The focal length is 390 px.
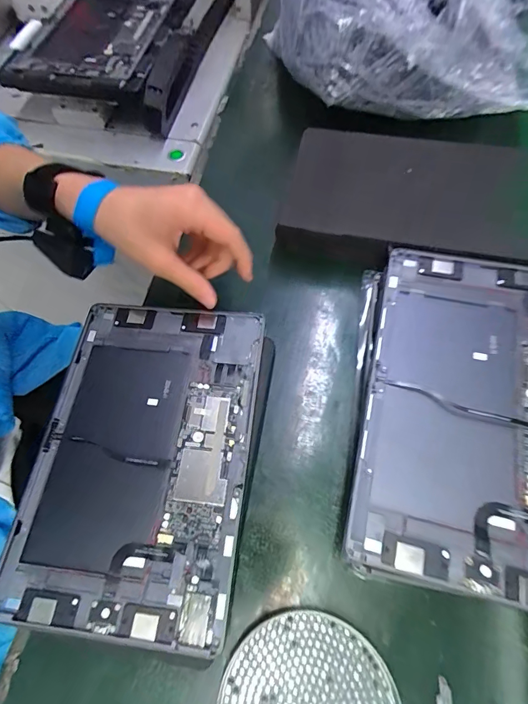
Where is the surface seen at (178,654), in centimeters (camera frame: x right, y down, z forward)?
(-5.5, 19.5, 25.1)

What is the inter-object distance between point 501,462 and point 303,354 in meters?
0.179

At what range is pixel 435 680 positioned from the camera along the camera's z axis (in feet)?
0.851

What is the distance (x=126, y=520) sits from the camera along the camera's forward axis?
29.3cm

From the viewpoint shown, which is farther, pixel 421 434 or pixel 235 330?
pixel 235 330

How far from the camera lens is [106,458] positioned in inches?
12.42

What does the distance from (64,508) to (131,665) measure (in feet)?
0.388

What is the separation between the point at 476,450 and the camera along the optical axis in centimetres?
27.7

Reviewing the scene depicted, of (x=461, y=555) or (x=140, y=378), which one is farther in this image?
(x=140, y=378)

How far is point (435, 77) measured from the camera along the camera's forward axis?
41.9 cm

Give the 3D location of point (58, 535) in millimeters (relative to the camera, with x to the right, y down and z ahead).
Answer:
(-154, 137, 291)

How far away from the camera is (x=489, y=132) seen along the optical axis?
432 mm

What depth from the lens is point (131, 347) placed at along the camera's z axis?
1.167 ft

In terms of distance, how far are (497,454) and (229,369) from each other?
211 millimetres

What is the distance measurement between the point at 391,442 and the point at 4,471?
410 millimetres

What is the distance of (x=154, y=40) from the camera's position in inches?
20.85

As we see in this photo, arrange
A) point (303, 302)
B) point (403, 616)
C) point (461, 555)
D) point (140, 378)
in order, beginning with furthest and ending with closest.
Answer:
point (303, 302), point (140, 378), point (403, 616), point (461, 555)

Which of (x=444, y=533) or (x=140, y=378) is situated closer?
(x=444, y=533)

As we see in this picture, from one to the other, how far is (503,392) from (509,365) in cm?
2.4

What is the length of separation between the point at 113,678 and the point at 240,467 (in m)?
0.163

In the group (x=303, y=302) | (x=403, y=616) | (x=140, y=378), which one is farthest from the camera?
(x=303, y=302)

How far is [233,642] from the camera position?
26.8cm

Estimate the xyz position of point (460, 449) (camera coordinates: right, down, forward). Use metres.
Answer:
(0.139, 0.070, 0.279)
